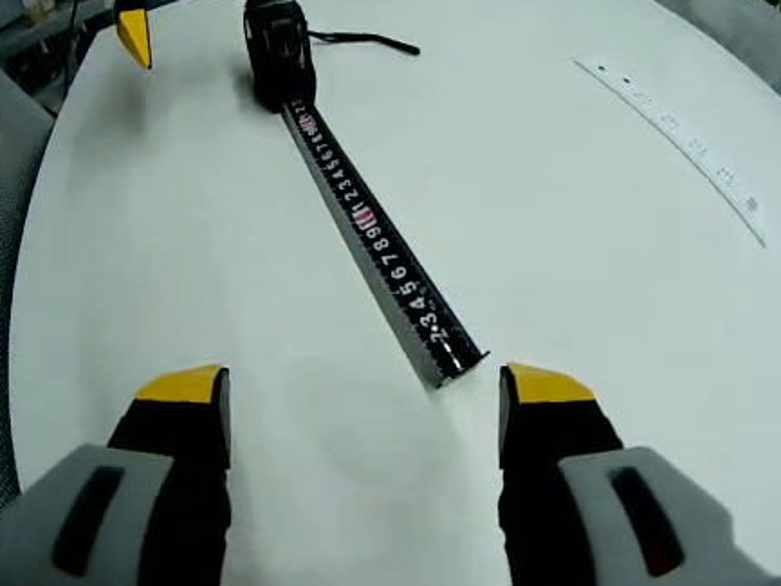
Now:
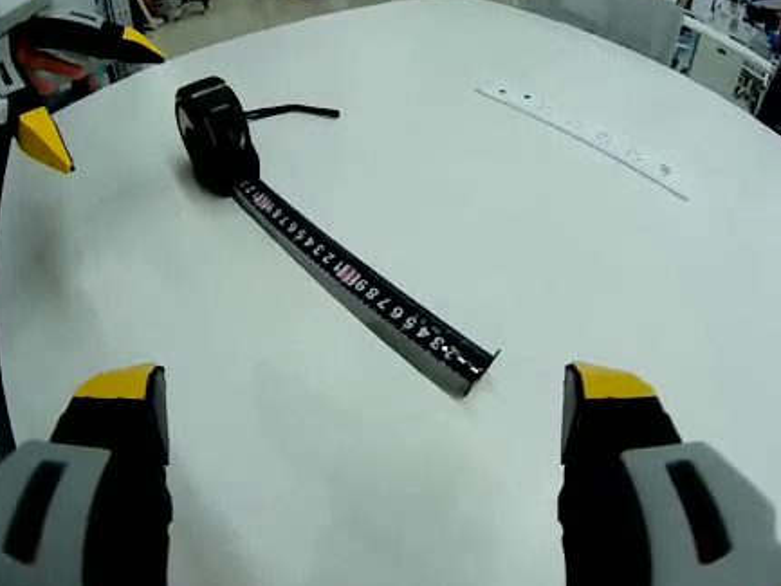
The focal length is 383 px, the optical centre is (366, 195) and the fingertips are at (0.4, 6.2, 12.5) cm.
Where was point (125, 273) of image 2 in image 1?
[159, 170]
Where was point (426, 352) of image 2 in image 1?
[412, 327]
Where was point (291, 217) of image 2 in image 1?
[329, 145]
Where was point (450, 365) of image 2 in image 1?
[431, 349]
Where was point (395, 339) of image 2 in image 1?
[387, 303]
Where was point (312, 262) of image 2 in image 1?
[334, 196]
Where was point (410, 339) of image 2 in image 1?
[400, 307]
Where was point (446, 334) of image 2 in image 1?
[441, 313]
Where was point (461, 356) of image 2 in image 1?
[448, 342]
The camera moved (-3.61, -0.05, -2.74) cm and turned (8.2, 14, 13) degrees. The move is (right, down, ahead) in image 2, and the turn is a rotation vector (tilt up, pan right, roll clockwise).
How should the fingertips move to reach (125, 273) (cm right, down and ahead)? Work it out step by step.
In image 1: (159, 170)
Lens distortion: too large to triangulate
Depth by eye: about 24.6 cm
Right of the camera: about -18.4 cm
Down from the camera: about 6.0 cm
From the fingertips = (right, down, depth) - fingertips = (-18.4, 6.0, 24.6) - (0.4, 6.2, 12.5) = (-18.8, -0.2, 12.1) cm
Would closing now pinch that exact spot? no
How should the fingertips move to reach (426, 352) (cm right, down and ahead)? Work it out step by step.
In image 1: (412, 327)
Lens distortion: small
Corrected for the turn = (412, 327) rotated by (-8.2, -14, -13) degrees = (355, 386)
Disparity in x = 355 - 426 = -71 px
Pixels from centre = 355 - 366 = -11 px
Depth = (focal length * move right - pixels from centre * move ahead) / disparity = (383 * (-3.61) - (-11) * (-2.74)) / (-71) = (-1382.63 - 30.14) / (-71) = -1412.77 / (-71) = 19.9 cm
Right of the camera: about 3.3 cm
Down from the camera: about 8.8 cm
From the fingertips = (right, down, depth) - fingertips = (3.3, 8.8, 19.9) - (0.4, 6.2, 12.5) = (2.9, 2.6, 7.4) cm
Would closing now pinch that exact spot? no
